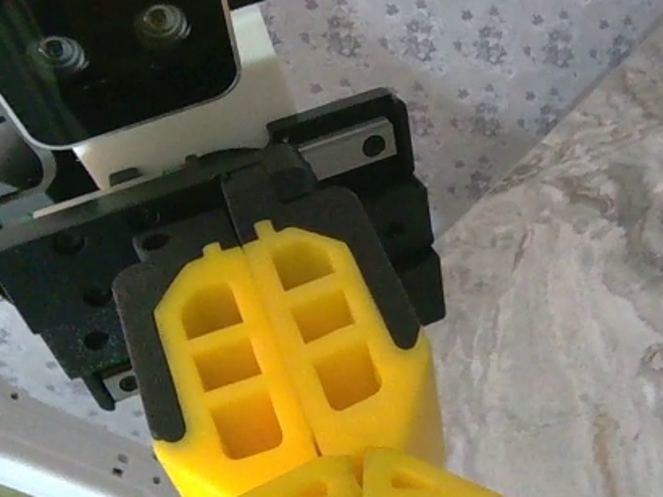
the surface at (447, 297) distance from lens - 65.2 cm
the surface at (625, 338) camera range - 47.1 cm
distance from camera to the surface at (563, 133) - 67.5 cm
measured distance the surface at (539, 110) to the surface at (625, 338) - 37.3 cm
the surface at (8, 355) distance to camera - 70.2 cm
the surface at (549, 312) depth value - 54.0 cm
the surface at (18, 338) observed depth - 69.5 cm
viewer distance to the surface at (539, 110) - 75.7 cm
